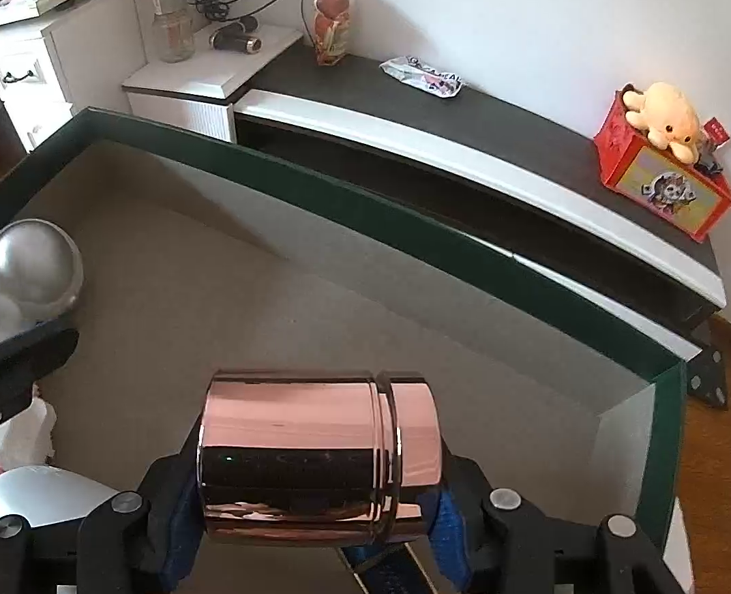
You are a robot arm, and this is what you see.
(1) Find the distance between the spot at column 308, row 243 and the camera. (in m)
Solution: 0.167
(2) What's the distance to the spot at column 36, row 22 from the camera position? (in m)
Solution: 0.488
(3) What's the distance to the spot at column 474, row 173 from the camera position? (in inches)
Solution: 29.1
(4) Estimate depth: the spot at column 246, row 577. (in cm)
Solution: 11.2
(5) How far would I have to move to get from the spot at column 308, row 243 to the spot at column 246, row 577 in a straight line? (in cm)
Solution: 12.8
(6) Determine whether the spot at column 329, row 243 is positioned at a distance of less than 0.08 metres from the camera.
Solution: No.
